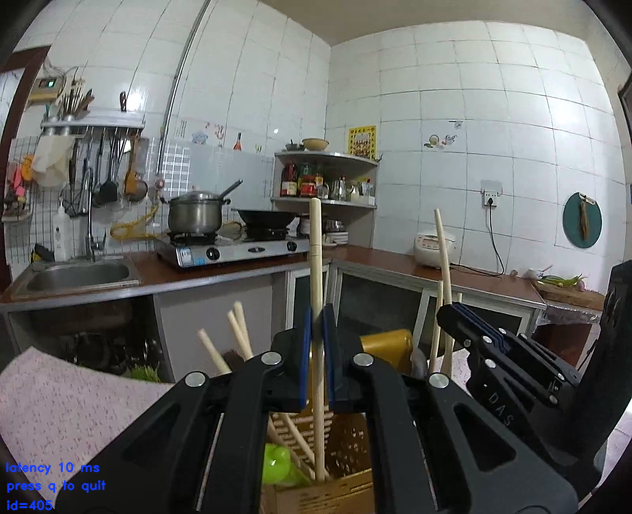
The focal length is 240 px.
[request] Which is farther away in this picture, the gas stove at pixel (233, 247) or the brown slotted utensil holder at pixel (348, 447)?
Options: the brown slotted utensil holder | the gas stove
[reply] the gas stove
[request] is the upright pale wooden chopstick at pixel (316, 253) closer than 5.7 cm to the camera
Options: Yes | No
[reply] No
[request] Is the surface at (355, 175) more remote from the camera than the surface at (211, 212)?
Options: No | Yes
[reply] Yes
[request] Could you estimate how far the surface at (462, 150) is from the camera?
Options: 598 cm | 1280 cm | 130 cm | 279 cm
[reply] 130 cm
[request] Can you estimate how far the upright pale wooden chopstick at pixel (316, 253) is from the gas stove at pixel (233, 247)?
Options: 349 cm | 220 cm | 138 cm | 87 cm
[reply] 87 cm
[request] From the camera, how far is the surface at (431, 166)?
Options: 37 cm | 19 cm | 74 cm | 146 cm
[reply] 146 cm
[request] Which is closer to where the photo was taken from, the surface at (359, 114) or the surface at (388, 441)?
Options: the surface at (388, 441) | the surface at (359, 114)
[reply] the surface at (388, 441)
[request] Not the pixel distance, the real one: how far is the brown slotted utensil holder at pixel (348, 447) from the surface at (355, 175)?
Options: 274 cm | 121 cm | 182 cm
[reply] 182 cm
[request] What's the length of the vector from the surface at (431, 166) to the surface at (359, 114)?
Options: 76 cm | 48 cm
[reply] 76 cm
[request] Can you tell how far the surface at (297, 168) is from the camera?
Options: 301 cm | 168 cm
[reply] 168 cm
